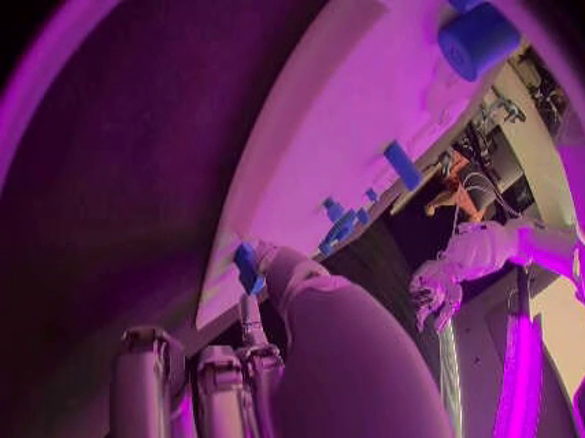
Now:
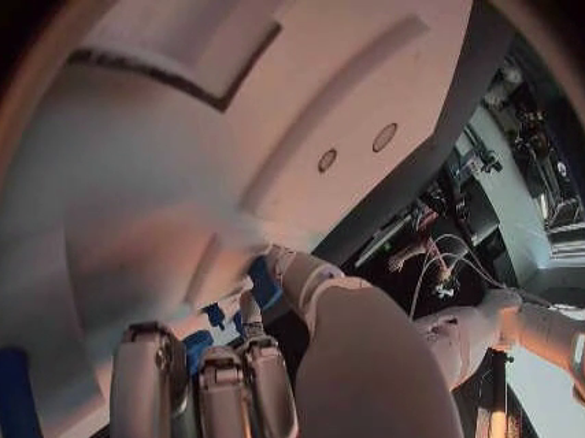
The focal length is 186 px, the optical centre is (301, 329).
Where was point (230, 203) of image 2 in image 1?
[409, 141]
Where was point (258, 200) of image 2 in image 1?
[414, 142]
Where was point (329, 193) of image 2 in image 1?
[424, 143]
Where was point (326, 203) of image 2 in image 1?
[421, 148]
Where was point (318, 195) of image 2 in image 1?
[422, 144]
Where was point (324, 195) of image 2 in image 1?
[423, 144]
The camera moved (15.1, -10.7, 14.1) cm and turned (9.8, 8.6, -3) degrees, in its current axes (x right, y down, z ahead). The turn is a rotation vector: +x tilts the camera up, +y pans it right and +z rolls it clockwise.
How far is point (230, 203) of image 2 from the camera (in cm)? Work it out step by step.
Same point in image 1: (409, 141)
Lens distortion: too large to triangulate
Depth by eye ≈ 7.4 cm
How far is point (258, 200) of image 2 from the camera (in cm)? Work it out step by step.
Same point in image 1: (414, 142)
Lens distortion: too large to triangulate
Depth by eye ≈ 8.1 cm
